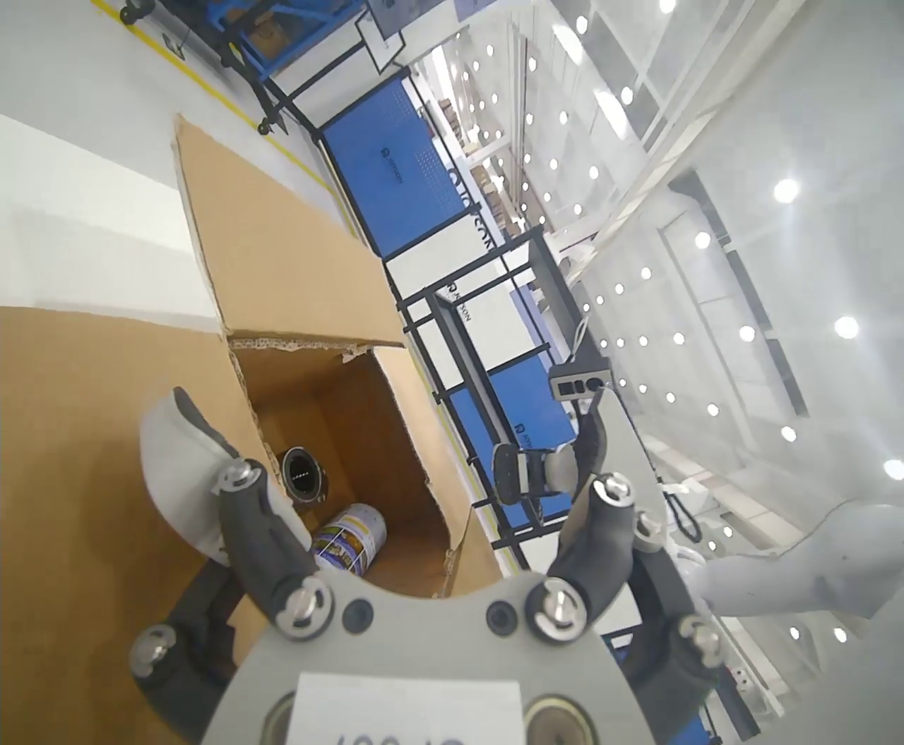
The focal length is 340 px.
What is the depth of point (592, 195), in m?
6.502
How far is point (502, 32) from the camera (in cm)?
508.6
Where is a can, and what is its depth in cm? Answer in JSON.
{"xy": [349, 542], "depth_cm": 33.2}
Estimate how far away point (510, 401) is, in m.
3.181
